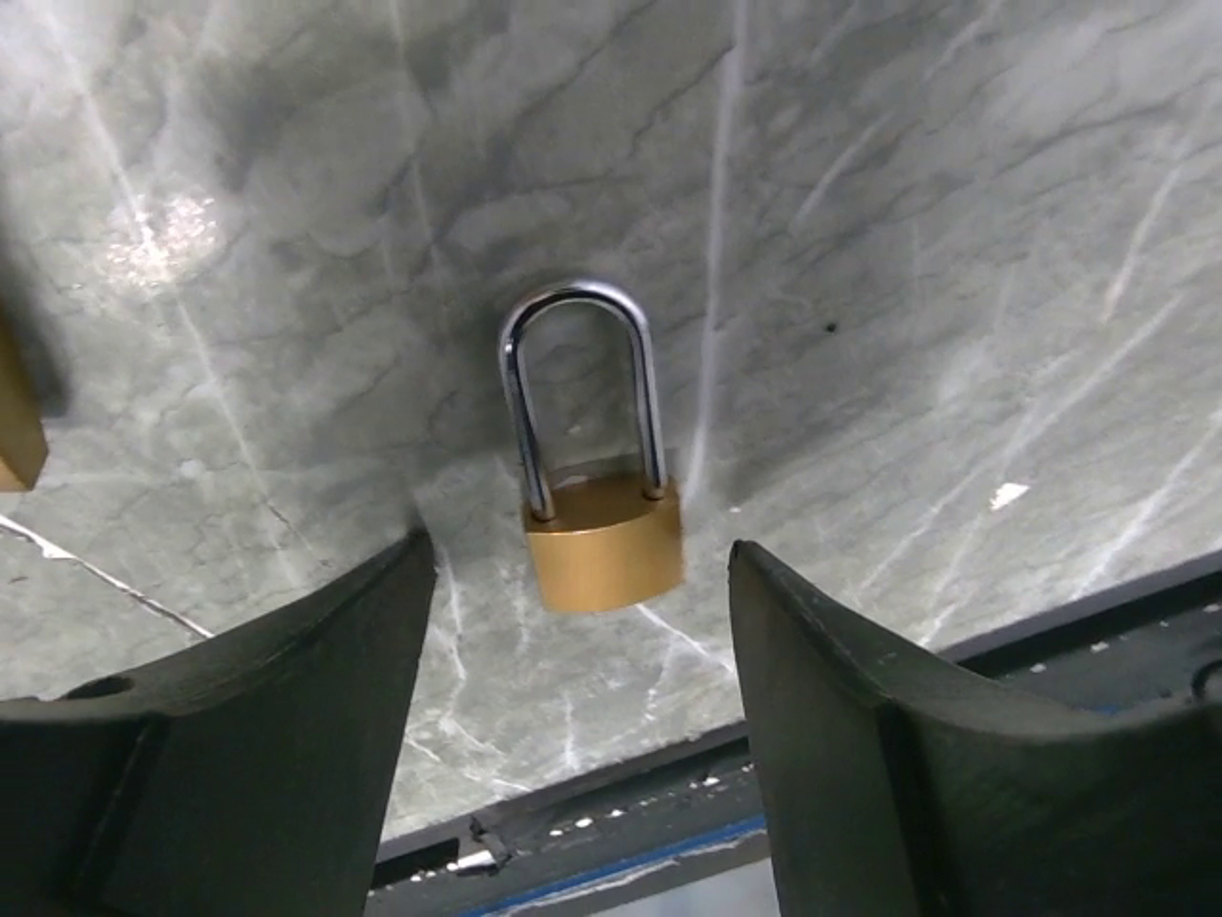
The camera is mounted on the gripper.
From the image, the width of the brass padlock at pixel (604, 535) is estimated at 3 cm.
Looking through the camera, the brass padlock at pixel (604, 535) is about 14 cm away.
